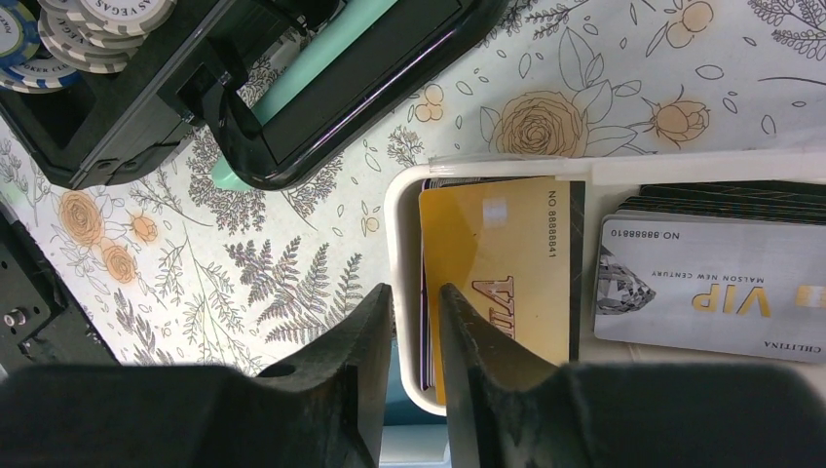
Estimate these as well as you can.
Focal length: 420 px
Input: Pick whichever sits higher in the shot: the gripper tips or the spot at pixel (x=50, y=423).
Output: The gripper tips are higher in the shot.
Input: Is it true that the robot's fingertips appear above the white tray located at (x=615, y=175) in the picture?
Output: No.
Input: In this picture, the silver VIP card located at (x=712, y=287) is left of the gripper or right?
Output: That's right.
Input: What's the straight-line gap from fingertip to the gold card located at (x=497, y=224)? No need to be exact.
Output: The fingertips are 4 cm from the gold card located at (x=497, y=224).
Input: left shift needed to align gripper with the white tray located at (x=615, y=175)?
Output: No
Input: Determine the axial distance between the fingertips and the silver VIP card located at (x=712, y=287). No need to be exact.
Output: The silver VIP card located at (x=712, y=287) is 1 cm ahead.
